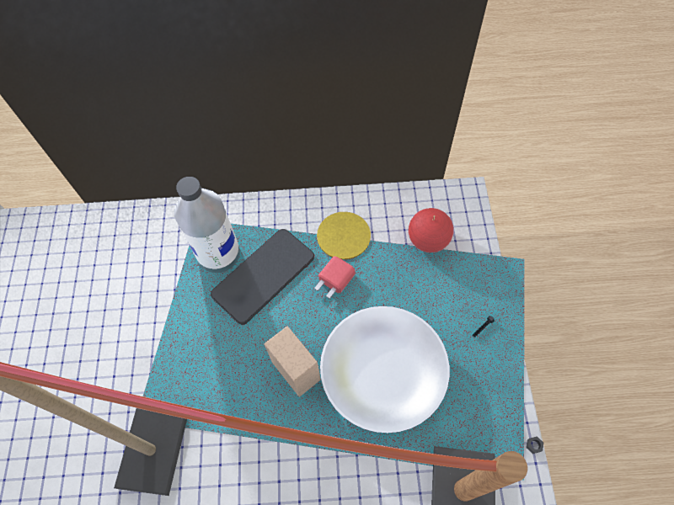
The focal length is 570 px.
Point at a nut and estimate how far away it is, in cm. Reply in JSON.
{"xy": [537, 441], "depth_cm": 75.9}
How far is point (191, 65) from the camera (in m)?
0.990
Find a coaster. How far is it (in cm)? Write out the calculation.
Position in the image: (344, 235)
Opposite edges: (317, 235), (370, 235)
Apparent size = 370 − 317 = 53 px
Actual size ≈ 8.5 cm
Distance from the camera = focal length × actual size ÷ apparent size = 570 × 8.5 ÷ 53 = 91.4 cm
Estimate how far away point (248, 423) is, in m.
0.482
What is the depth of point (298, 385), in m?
0.752
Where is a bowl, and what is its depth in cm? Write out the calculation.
Position in the image: (384, 369)
Opposite edges: (384, 306), (384, 432)
Apparent size = 432 − 306 = 126 px
Actual size ≈ 17.5 cm
Distance from the camera = focal length × actual size ÷ apparent size = 570 × 17.5 ÷ 126 = 79.2 cm
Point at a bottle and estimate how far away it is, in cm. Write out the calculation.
Position in the image: (205, 226)
Opposite edges: (184, 234), (226, 213)
Apparent size = √((226 − 184)² + (234 − 213)²) = 47 px
Actual size ≈ 6.5 cm
Distance from the camera = focal length × actual size ÷ apparent size = 570 × 6.5 ÷ 47 = 78.8 cm
